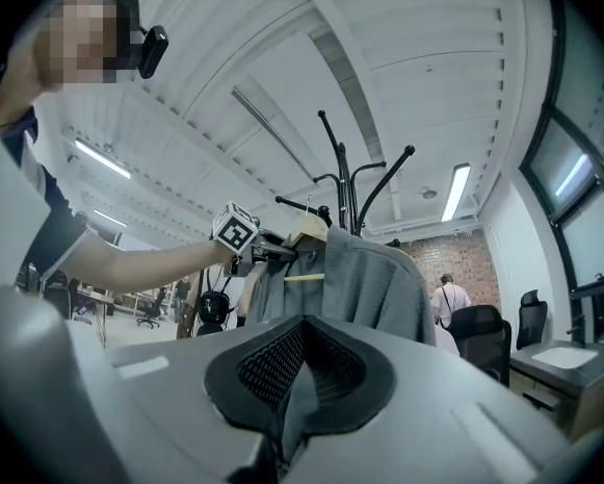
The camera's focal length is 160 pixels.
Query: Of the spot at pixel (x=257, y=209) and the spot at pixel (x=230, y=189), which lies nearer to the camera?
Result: spot at pixel (x=230, y=189)
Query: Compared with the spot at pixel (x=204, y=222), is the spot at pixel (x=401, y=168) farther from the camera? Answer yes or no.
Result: No
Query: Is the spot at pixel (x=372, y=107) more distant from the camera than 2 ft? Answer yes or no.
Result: Yes
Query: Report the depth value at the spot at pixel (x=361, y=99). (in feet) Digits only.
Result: 3.7
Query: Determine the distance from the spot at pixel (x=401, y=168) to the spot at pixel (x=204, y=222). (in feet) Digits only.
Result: 13.1
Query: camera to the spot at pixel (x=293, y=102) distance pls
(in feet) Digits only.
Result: 3.3
